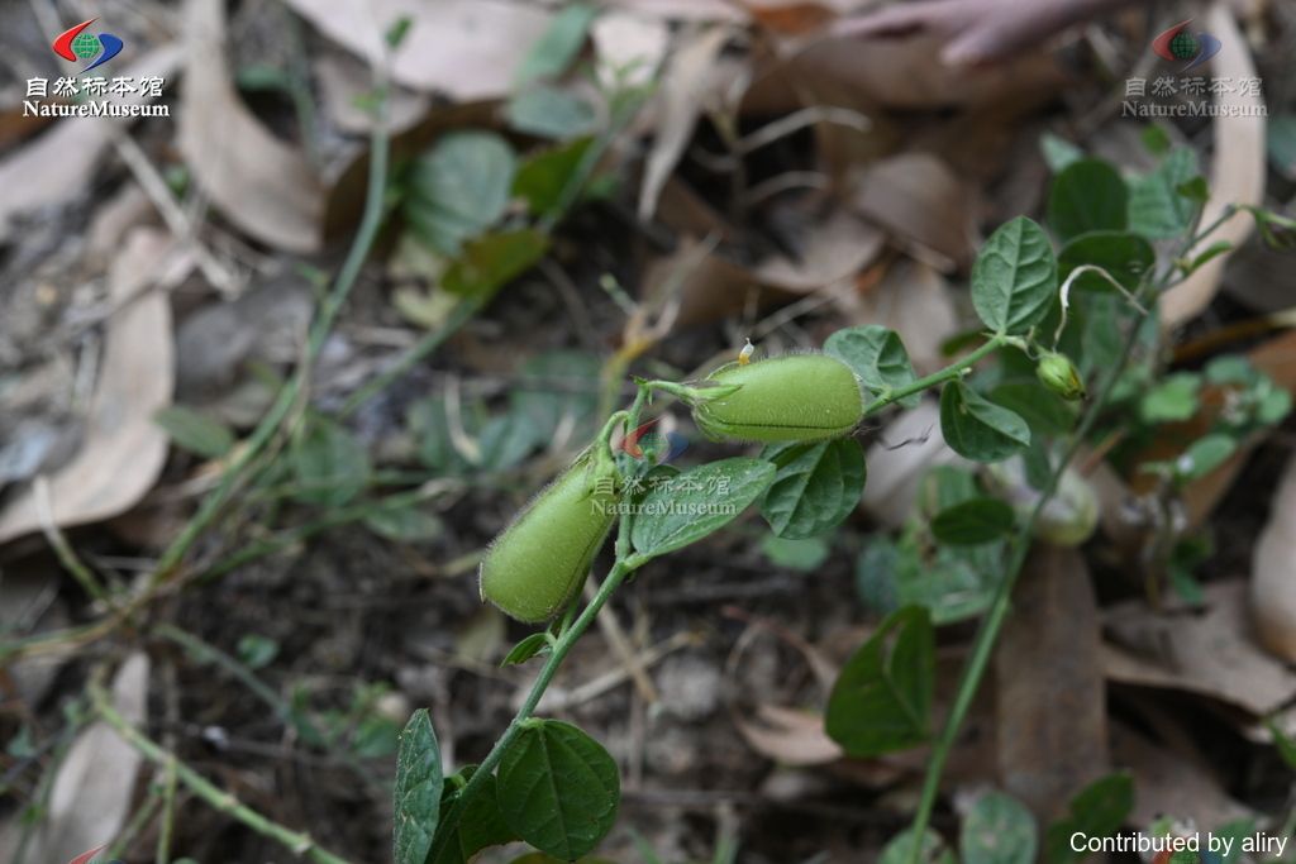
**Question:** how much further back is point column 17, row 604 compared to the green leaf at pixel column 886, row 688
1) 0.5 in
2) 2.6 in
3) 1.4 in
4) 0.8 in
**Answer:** 2)

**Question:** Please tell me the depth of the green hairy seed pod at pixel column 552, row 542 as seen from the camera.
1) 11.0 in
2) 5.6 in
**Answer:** 1)

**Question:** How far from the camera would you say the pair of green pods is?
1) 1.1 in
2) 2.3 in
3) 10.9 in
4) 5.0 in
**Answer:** 3)

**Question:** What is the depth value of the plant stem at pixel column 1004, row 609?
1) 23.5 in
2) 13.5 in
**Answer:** 2)

